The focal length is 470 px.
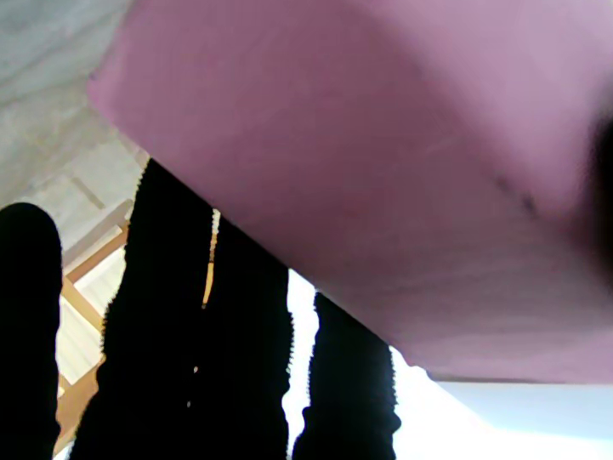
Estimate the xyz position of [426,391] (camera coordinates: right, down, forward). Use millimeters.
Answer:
(96, 133, 407)

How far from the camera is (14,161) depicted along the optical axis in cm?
12.4

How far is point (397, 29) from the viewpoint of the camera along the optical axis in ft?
0.168

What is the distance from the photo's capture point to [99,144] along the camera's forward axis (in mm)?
171

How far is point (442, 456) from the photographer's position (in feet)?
1.294

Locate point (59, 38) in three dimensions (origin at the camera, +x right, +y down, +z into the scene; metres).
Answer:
(-0.053, -0.042, 0.092)

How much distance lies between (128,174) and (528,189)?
23.0 centimetres

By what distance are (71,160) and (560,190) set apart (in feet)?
0.508

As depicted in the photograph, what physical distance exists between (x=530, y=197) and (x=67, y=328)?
15.07 inches

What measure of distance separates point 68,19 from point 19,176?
68 millimetres

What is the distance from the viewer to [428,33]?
5.2cm

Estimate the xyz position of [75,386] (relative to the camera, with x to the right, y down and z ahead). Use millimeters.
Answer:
(-186, 127, 348)

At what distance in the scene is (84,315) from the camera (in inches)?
14.38

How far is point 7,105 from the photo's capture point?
0.098m

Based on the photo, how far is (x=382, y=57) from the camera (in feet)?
0.176

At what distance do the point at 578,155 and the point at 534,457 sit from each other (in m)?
0.421

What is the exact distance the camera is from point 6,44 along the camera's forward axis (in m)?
0.080
